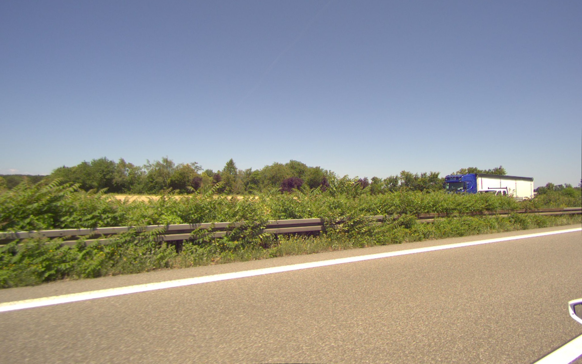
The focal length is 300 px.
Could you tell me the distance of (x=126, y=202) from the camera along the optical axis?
19.8 feet

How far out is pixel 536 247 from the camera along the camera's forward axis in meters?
7.64

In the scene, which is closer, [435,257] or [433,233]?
[435,257]

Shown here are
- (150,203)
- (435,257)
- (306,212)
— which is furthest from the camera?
(306,212)

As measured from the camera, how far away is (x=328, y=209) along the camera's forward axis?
7.96 meters

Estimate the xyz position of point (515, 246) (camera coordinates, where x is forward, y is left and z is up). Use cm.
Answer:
(771, -574, -155)

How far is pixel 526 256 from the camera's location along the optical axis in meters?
6.58

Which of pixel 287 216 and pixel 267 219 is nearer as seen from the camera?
pixel 267 219

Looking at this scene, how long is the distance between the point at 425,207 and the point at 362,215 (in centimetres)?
313

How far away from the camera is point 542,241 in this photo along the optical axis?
27.9 feet

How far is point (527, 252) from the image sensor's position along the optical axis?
7.01 metres

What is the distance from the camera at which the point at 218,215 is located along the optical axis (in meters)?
6.55

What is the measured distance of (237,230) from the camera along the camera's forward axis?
6.45 meters

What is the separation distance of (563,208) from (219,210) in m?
17.5

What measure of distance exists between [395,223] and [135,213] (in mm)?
6813

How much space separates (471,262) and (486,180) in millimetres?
35069

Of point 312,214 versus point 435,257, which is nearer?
point 435,257

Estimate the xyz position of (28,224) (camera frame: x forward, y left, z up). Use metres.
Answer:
(4.91, 4.36, -0.63)

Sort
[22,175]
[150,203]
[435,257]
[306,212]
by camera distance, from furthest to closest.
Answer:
1. [306,212]
2. [150,203]
3. [435,257]
4. [22,175]

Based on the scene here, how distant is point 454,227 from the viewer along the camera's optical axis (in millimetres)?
9631

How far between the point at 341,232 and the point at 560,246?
5748 millimetres

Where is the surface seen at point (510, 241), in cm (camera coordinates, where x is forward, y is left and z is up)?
(828, -603, -154)

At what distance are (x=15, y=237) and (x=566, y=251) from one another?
11.2m
